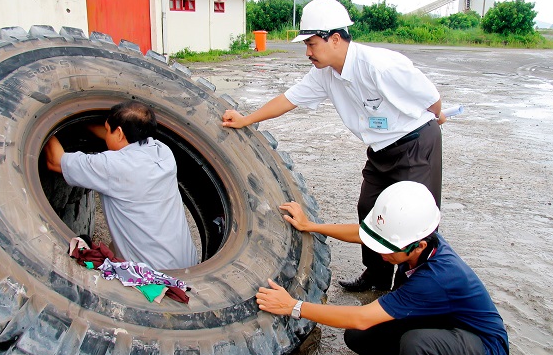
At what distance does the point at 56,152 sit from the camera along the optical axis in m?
2.58

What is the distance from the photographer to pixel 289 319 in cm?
246

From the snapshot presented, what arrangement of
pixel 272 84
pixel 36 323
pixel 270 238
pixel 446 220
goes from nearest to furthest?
pixel 36 323, pixel 270 238, pixel 446 220, pixel 272 84

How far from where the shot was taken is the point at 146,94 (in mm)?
2963

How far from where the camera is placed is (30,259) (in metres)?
1.92

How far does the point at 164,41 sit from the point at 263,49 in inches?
475

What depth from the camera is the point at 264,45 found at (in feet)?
80.9

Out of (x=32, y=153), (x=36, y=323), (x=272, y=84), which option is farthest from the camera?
(x=272, y=84)

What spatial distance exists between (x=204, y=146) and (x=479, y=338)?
5.53 feet

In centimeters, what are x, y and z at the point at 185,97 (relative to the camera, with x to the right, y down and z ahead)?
(-51, -45, 310)

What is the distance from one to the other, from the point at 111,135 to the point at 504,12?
1403 inches

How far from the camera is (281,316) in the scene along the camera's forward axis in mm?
2434

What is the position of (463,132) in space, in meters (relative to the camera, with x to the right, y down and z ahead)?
(2.59, -0.62, 7.61)

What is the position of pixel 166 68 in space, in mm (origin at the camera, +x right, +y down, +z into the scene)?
(-637, -631, 3174)

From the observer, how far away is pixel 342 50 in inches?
111

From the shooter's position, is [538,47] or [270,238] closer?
[270,238]

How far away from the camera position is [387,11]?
40.5 m

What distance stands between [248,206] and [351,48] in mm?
980

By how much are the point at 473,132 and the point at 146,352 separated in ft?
21.7

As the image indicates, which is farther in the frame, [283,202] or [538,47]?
[538,47]

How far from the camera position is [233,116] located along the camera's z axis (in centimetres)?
315

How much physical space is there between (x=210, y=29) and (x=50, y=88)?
18628 millimetres

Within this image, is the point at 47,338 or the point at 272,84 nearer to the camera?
the point at 47,338
